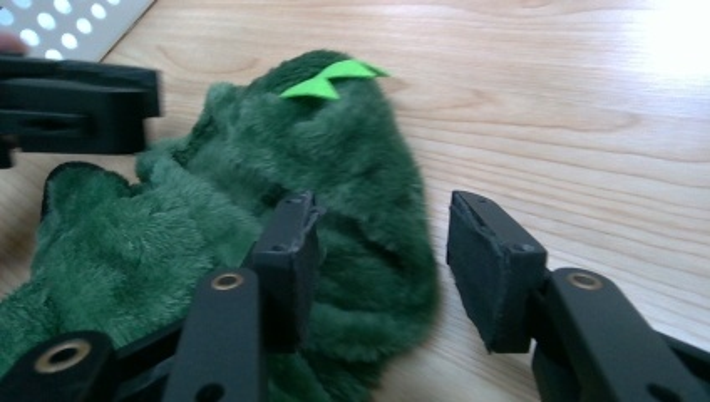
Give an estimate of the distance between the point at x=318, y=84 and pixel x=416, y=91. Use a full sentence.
The point at x=318, y=84 and pixel x=416, y=91 sit about 46 mm from each other.
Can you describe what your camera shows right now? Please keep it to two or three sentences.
A fuzzy dark green item with bright green, pointed trim lies on a light wood-grain surface. My black gripper jaws reach in from the bottom, and another black gripper-like part enters from the left. Part of a pale surface with round holes or dots shows in the top left corner.
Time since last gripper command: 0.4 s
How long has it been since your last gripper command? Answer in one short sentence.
It has been 0.4 s since my last gripper command.
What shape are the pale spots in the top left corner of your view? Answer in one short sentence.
They are round.
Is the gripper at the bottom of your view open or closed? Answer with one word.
Open
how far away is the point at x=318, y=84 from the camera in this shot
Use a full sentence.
The camera is separated from the point at x=318, y=84 by 132 mm.
